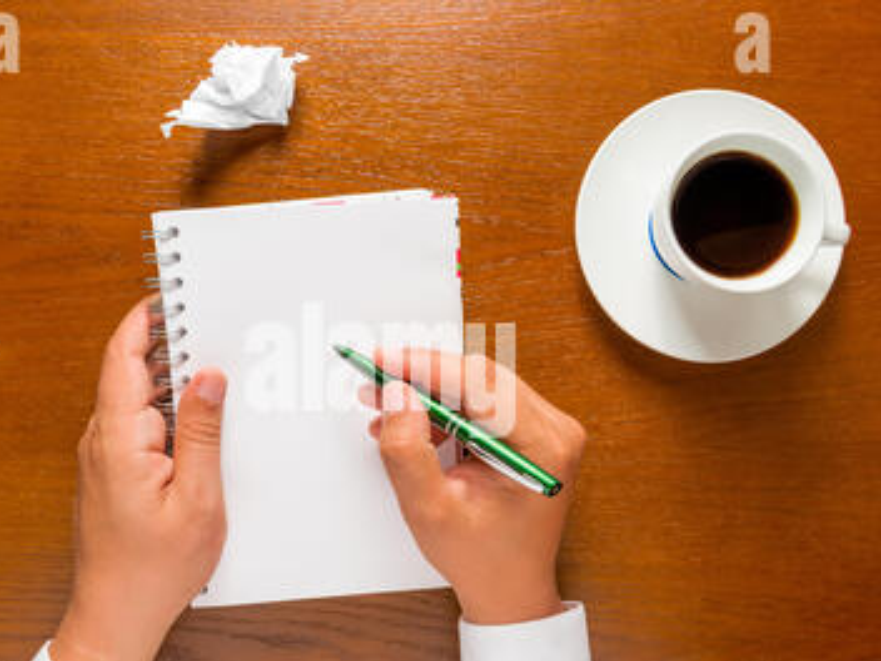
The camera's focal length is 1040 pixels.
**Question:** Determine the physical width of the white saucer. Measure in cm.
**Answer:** I'd put it at 14.4 centimeters.

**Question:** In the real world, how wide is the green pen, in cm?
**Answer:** 1.1 centimeters wide.

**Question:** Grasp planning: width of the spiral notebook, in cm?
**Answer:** About 15.9 centimeters across.

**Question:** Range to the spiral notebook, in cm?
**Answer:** I'd estimate 57.0 centimeters.

